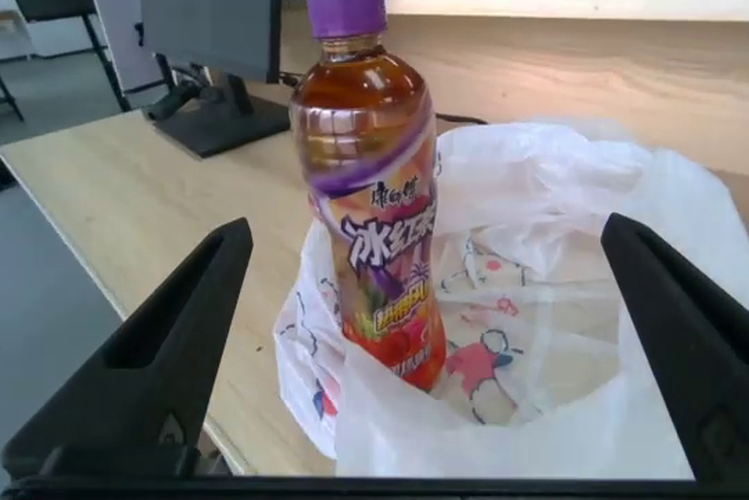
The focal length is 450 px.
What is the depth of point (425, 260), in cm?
22.9
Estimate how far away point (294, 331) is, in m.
0.268
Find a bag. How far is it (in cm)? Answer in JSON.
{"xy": [512, 400], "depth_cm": 26.5}
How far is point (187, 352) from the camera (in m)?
0.082
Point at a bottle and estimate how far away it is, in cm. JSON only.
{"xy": [361, 109], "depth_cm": 17.5}
